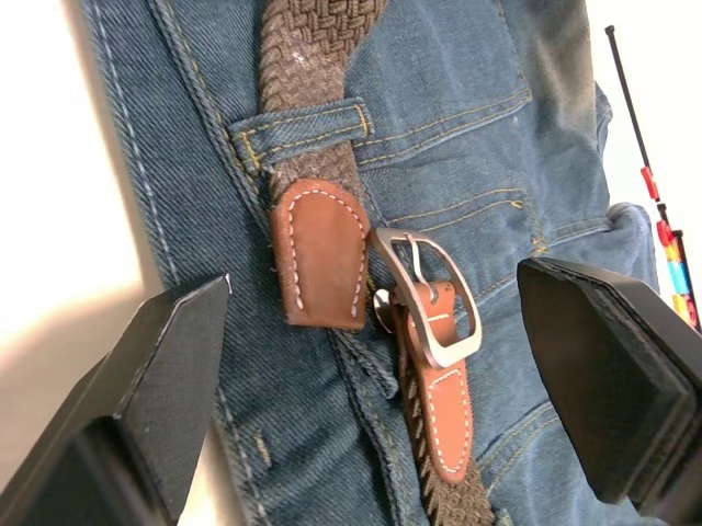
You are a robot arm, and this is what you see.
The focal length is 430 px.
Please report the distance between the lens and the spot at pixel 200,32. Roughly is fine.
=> Roughly 11cm
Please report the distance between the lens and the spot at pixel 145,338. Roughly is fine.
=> Roughly 7cm
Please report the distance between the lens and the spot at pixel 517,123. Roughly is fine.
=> Roughly 25cm
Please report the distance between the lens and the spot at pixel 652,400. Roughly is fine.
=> Roughly 6cm
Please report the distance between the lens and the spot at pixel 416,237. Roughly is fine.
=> Roughly 14cm
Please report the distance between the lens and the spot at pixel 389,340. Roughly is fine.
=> Roughly 12cm
